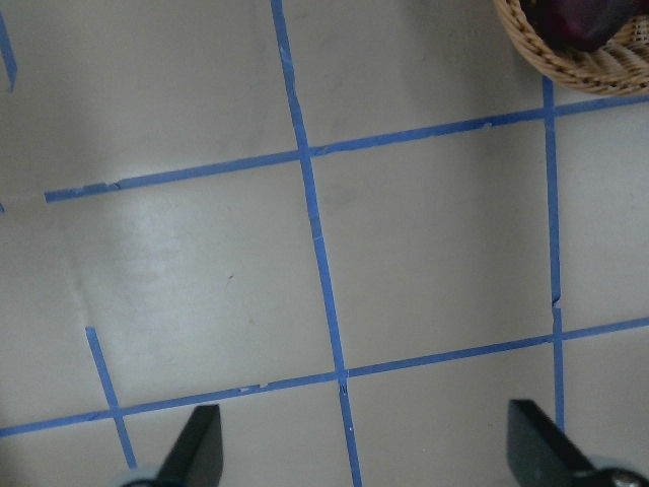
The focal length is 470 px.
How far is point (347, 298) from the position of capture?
485mm

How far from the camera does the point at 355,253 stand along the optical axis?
1.551 ft

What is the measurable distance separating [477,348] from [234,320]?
25.9cm

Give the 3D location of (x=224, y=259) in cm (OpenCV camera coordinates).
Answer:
(-10.1, 1.6, 46.7)

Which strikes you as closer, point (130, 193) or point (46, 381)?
point (130, 193)

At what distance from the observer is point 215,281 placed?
473mm

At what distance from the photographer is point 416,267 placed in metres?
0.480

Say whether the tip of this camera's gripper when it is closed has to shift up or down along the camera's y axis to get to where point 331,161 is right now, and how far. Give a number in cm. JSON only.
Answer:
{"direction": "up", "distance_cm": 13.5}

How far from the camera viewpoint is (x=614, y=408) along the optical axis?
1.758 ft

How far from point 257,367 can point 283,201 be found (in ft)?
0.593

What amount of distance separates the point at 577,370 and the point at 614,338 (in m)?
0.052

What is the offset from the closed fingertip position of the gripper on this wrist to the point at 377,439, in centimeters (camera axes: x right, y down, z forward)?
(4.6, 16.3, 37.0)

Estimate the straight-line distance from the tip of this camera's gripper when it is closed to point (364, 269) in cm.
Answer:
32.0

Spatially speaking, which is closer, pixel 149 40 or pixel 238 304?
pixel 149 40

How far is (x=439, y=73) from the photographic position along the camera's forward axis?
1.419ft

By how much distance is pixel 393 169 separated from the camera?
45.3cm

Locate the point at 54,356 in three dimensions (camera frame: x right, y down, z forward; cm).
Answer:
(-28.1, 11.7, 48.5)

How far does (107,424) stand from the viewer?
50.8cm

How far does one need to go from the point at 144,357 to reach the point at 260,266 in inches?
6.18

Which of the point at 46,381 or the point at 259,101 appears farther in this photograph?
the point at 46,381

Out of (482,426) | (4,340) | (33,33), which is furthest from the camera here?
(482,426)

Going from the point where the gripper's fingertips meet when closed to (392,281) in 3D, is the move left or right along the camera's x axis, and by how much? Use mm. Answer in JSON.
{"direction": "right", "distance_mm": 56}

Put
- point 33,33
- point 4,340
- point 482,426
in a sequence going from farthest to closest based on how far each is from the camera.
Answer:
point 482,426 > point 4,340 > point 33,33

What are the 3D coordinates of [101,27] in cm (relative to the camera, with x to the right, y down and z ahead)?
(-19.6, -18.8, 40.9)

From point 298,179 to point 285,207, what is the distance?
0.100 ft

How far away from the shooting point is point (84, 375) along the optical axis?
0.492m

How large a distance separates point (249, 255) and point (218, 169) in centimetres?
8.8
